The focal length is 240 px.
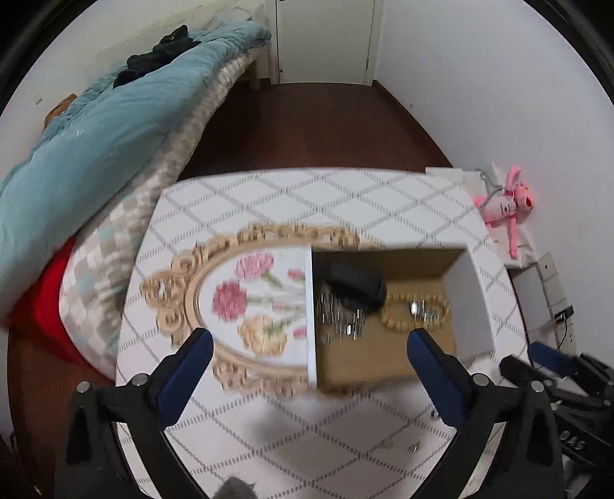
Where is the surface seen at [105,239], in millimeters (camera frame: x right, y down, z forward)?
(-320, -33, 269)

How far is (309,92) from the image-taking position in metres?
1.53

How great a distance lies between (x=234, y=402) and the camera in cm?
19.8

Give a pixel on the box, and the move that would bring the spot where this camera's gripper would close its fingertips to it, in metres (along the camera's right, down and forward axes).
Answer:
(469, 298), offset (0.173, 0.005, 0.076)

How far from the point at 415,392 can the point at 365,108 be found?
1748 millimetres

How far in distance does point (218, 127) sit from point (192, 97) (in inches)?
36.78

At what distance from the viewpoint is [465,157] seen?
0.84 m

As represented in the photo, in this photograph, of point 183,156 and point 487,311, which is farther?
point 183,156

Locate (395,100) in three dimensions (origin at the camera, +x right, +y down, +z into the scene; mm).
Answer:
(654, -1197, 1385)

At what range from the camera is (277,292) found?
0.26 metres

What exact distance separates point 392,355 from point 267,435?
0.15 m

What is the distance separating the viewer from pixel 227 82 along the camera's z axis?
733 millimetres

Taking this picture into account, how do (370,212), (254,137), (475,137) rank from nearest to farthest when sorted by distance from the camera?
1. (370,212)
2. (475,137)
3. (254,137)

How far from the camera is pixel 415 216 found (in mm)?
320

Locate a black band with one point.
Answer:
(356, 286)

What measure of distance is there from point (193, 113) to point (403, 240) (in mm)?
618

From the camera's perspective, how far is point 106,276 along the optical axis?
25.9 centimetres

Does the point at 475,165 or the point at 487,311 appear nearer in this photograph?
the point at 487,311

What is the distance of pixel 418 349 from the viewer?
0.307 feet
